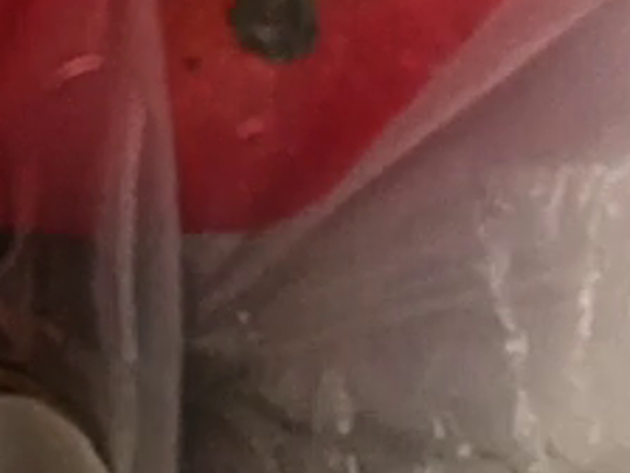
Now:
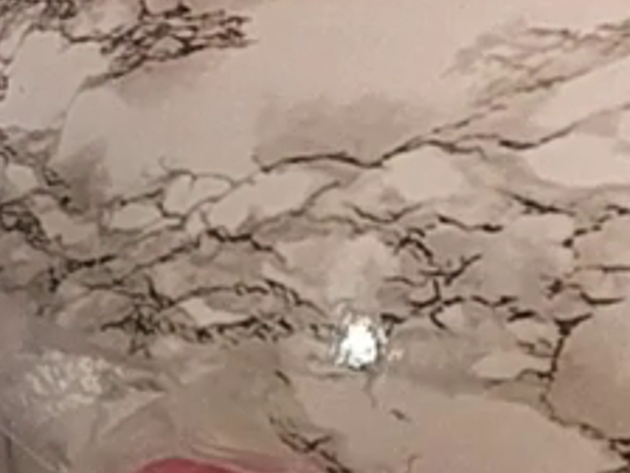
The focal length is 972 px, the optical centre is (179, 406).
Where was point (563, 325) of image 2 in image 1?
out of view
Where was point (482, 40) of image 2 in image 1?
out of view
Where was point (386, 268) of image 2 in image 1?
out of view
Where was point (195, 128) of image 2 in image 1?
out of view
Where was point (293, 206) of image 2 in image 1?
out of view
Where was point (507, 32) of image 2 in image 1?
out of view
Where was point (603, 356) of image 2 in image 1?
out of view
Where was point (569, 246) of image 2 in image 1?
out of view
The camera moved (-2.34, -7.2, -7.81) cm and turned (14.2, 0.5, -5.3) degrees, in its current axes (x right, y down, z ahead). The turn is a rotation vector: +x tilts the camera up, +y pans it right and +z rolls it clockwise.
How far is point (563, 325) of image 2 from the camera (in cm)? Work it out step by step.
Match in image 1: out of view, so can't triangulate
Depth ~ 18.0 cm
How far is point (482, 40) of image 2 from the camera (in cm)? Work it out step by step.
Match in image 1: out of view, so can't triangulate
Depth ~ 21.1 cm
